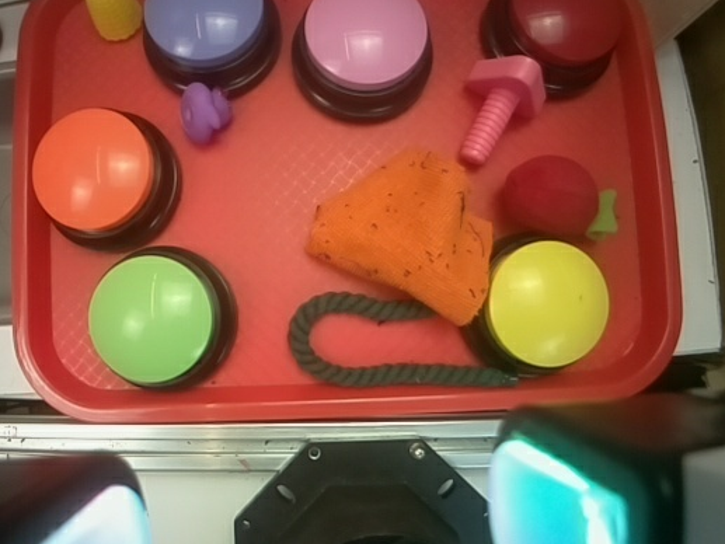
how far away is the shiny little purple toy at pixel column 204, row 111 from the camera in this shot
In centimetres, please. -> approximately 27.3cm
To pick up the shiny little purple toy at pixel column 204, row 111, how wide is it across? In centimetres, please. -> approximately 2.9cm
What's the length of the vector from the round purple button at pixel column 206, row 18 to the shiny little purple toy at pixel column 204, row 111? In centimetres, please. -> approximately 5.1cm
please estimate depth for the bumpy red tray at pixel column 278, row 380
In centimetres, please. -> approximately 28.9cm
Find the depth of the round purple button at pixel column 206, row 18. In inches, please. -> approximately 10.2in
